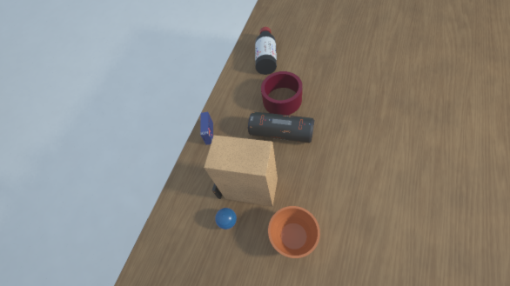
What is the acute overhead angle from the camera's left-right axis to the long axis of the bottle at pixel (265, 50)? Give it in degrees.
90
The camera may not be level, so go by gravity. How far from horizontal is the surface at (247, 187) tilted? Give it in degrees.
90
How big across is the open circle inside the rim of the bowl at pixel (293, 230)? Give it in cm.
7.9
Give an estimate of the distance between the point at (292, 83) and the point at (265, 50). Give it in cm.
10.8
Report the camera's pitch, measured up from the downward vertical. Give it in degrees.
30
